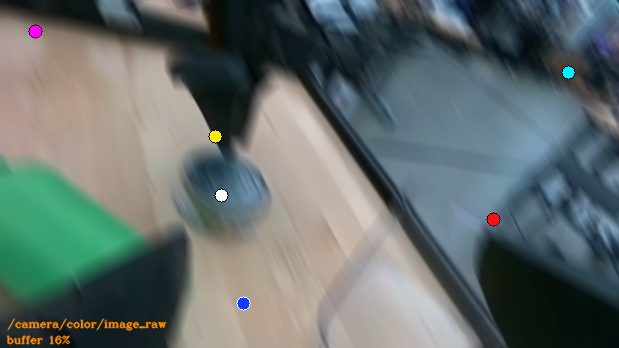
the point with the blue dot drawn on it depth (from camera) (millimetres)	336
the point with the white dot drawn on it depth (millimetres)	370
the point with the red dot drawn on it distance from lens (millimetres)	2653
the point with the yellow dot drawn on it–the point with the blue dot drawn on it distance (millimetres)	160
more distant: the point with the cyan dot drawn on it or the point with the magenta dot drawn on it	point with the cyan dot drawn on it
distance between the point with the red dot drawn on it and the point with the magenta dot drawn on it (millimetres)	2668
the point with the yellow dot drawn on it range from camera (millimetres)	397
